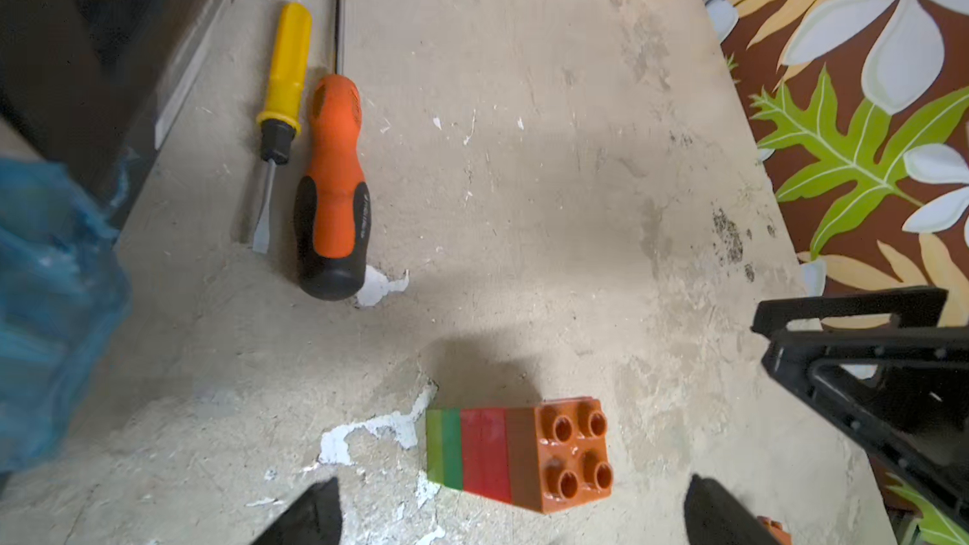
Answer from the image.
If someone wants to set a spoon beside the yellow-handled screwdriver at pixel 280,116 on the same side as the gripper, which side, left or right, in the camera's view should they use?
A) right
B) left
-> A
Which side, left or right, should the arm veer to deliberately nudge the orange-handled screwdriver at pixel 332,219?
A) left
B) right
-> A
If something struck the yellow-handled screwdriver at pixel 280,116 on its left as seen in the photo, would the yellow-handled screwdriver at pixel 280,116 move toward the edge or the middle of the frame?
A) the edge
B) the middle
-> B
